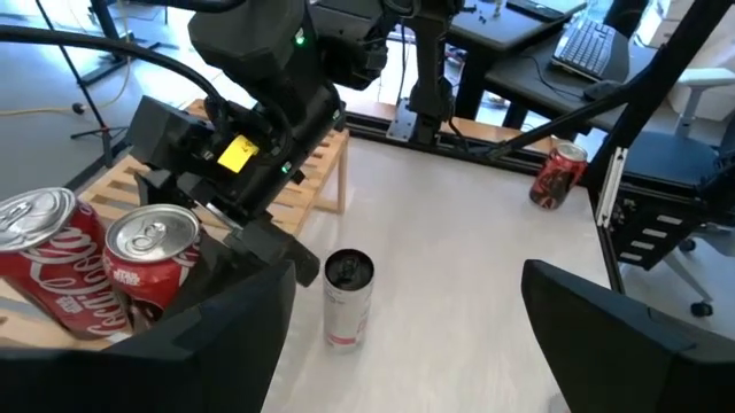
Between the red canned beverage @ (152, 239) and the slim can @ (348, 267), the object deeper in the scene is the slim can.
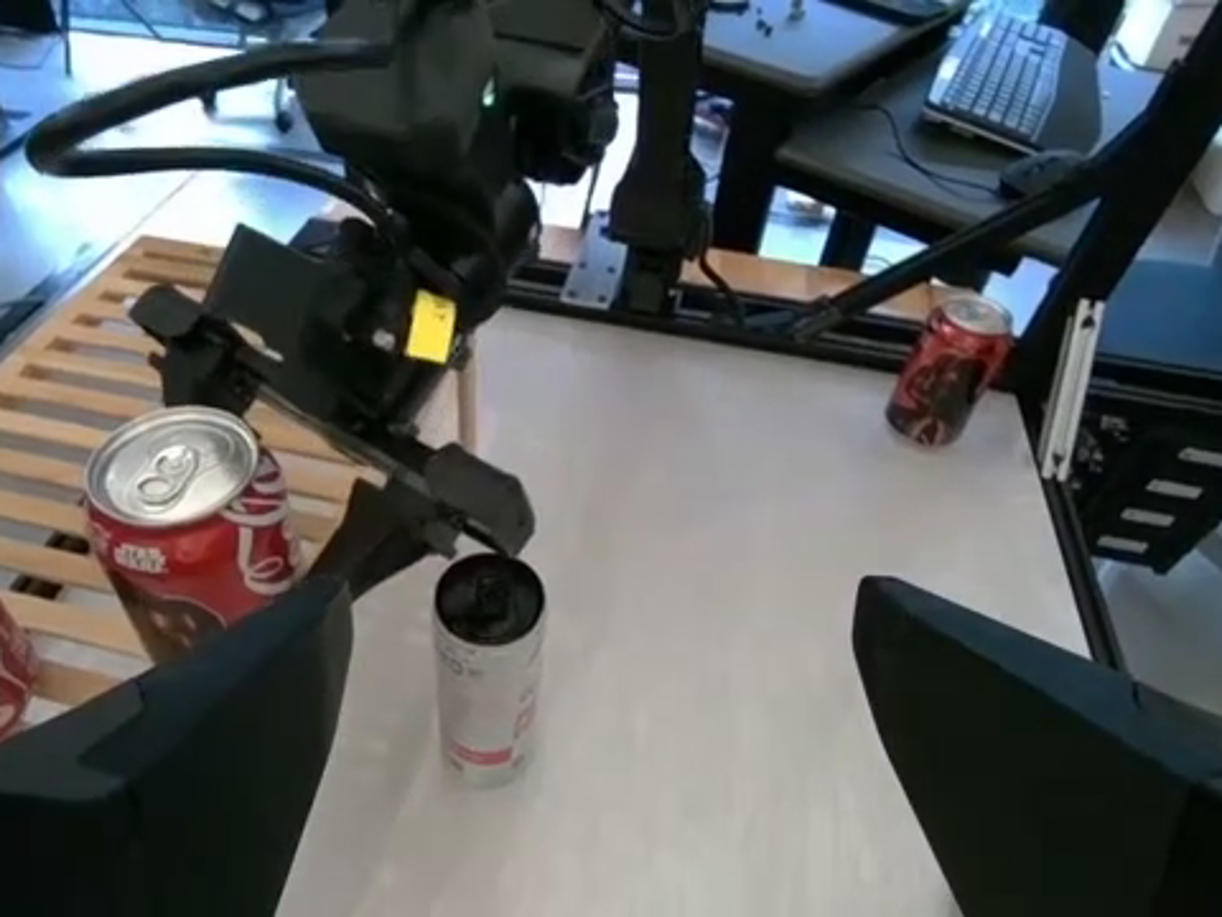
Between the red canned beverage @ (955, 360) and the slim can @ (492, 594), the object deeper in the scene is the red canned beverage.
